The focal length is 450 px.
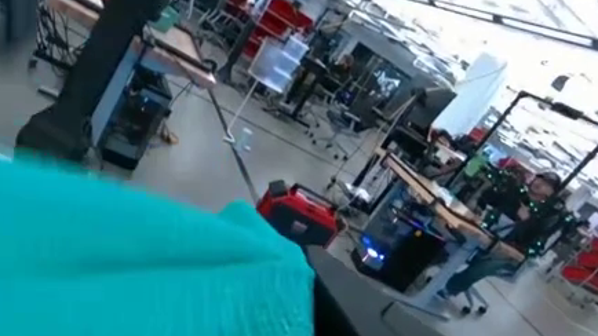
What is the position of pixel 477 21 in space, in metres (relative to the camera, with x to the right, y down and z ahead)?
(1.854, -1.531, 4.958)

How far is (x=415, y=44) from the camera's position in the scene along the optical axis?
5.211m

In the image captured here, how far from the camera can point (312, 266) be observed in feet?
0.295

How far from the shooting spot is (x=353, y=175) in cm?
474.9

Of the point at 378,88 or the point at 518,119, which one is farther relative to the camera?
the point at 378,88

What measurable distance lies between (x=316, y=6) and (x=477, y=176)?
8.897 feet

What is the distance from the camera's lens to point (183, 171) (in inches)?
118.04

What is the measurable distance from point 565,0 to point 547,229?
2407 mm

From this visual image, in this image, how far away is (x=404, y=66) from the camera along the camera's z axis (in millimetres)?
5238

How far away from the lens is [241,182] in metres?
3.435

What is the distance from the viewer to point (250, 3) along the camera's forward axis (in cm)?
503.4

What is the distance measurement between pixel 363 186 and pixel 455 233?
4.158ft

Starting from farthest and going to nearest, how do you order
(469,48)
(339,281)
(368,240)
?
(469,48) → (368,240) → (339,281)

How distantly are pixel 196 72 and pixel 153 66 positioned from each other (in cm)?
20.8

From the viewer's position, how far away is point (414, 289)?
3609 mm

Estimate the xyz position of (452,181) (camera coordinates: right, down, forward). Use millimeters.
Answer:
(1283, 117, 3902)

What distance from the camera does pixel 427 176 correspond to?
3967 millimetres

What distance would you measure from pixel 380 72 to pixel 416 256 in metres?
2.519

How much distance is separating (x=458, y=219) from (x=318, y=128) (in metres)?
2.687

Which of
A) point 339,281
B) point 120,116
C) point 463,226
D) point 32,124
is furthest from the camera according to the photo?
point 463,226

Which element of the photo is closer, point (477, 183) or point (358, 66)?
point (477, 183)

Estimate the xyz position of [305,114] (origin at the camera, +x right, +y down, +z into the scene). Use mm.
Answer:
(61, -650, 5614)

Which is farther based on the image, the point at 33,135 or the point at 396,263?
the point at 396,263
